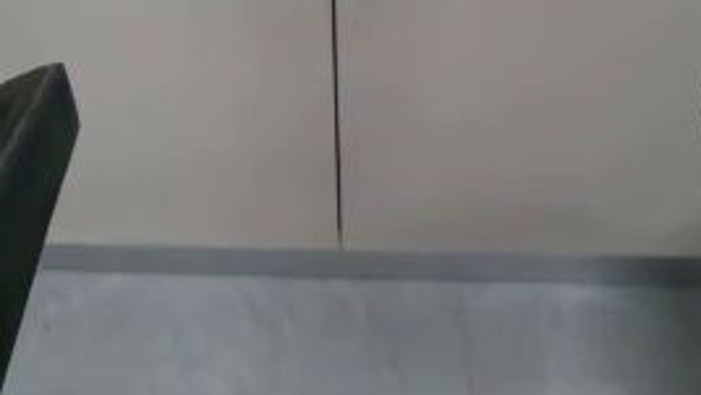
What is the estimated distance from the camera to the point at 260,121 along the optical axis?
27.77 inches

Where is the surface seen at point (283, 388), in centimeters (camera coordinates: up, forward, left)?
(-19.1, 87.5, 6.9)

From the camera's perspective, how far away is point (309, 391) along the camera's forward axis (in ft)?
2.87

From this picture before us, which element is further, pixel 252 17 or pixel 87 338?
pixel 87 338

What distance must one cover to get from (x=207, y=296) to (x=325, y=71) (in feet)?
1.24

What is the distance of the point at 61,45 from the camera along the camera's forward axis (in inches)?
25.23

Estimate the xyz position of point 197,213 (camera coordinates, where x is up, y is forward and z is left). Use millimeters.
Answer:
(-14, 799, 145)

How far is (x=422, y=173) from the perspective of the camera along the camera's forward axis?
754 millimetres

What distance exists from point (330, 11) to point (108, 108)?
211 millimetres

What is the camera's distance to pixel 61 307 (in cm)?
93.1

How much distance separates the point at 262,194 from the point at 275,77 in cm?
14.7

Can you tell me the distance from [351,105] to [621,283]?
42.8 cm

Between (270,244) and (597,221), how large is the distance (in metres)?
0.31

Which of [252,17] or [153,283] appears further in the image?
[153,283]

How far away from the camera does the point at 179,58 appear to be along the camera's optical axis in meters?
0.65

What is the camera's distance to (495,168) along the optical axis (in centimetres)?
74.9

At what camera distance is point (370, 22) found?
0.62 meters

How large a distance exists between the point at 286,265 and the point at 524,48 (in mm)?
416

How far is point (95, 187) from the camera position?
770 mm

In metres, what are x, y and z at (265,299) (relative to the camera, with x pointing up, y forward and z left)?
(-0.109, 0.938, 0.095)
